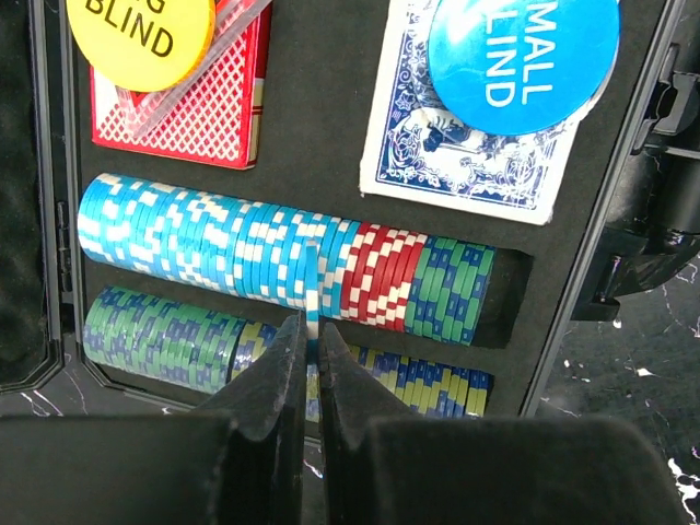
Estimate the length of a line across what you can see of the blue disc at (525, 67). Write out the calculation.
True size ~ 4.8 cm
Edges: (429, 67), (610, 67)
Size in pixels = 610 - 429 = 181 px
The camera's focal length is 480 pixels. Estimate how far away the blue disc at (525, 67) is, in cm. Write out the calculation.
Depth = focal length * true size / size in pixels = 480 * 4.8 / 181 = 12.7 cm
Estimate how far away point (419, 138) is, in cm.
15.6
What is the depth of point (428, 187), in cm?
16.2
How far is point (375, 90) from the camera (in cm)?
15.7
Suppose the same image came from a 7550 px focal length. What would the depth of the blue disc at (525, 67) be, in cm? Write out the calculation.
Depth = focal length * true size / size in pixels = 7550 * 4.8 / 181 = 200.2 cm
